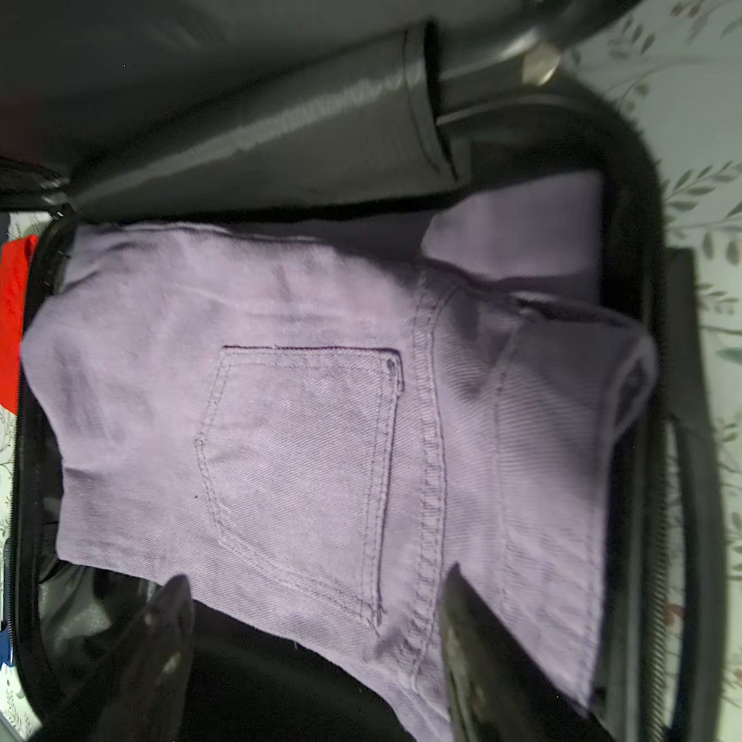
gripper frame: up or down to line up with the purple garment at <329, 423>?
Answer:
down
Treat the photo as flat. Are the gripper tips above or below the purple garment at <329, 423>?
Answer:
below
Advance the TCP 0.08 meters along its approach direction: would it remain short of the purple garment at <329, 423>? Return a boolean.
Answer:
true
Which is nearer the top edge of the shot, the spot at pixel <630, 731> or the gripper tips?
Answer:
the gripper tips
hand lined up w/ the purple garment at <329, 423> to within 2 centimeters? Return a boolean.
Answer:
false
